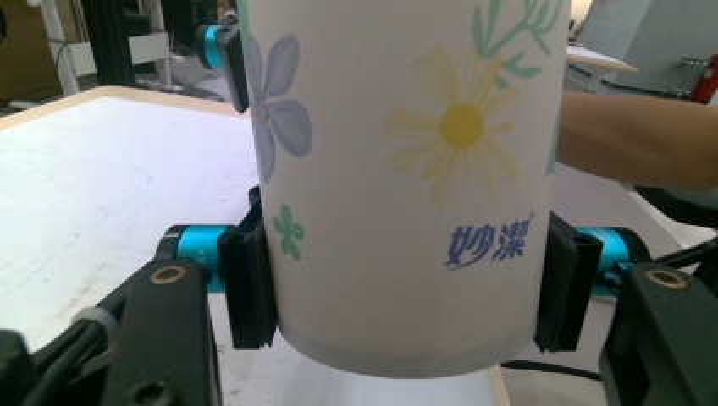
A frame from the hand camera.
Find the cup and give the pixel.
(x=407, y=170)
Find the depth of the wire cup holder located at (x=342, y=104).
not in the image
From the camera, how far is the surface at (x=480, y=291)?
approx. 54 millimeters
